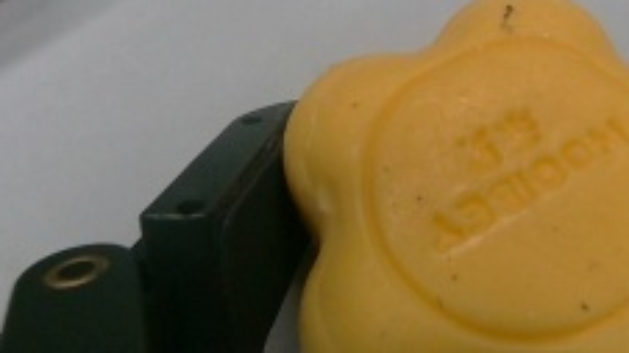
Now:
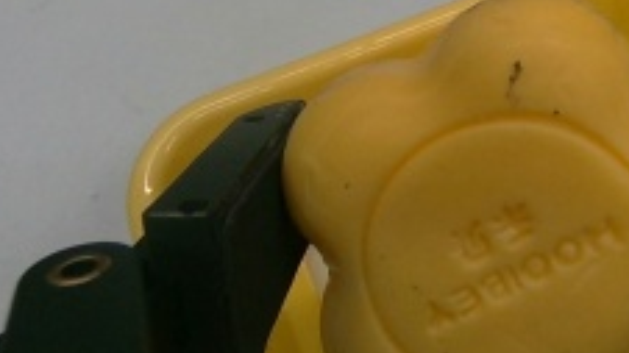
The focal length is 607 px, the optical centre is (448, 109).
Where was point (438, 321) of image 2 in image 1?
moved
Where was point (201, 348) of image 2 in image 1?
on the gripper
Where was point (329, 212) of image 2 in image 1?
moved
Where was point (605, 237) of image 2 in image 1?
moved
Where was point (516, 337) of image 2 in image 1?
moved
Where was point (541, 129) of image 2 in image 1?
moved
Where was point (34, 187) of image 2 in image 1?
out of view
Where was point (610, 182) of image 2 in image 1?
moved
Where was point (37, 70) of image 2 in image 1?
out of view
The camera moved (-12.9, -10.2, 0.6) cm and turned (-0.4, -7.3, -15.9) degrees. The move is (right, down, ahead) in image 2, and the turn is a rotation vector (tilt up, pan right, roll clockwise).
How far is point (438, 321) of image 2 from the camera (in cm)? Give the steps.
In image 1: it moved, so can't triangulate
Estimated depth ≈ 6.8 cm
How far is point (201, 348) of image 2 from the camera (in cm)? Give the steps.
In image 1: it moves with the camera, so can't triangulate
Estimated depth ≈ 6.7 cm
